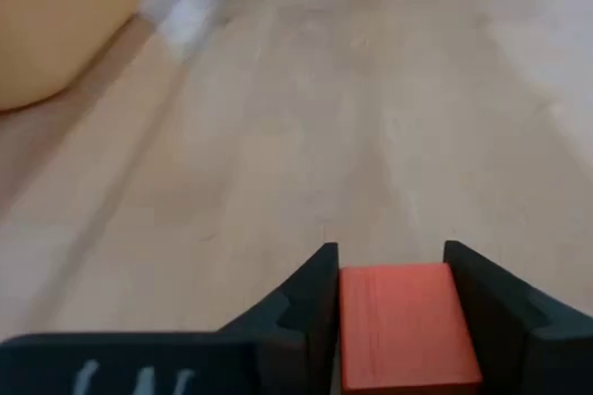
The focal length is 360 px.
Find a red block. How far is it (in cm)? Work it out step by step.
Position in the image: (405, 327)
Edges: (339, 331), (466, 328)
Span in pixels = √((466 − 339)² + (331 − 328)²) = 127 px
Real span ≈ 3.0 cm
Depth = focal length × real span ÷ span in pixels = 360 × 3.0 ÷ 127 = 8.5 cm
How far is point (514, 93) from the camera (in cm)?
17.3
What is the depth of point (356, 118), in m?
0.169
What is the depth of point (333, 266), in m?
0.089
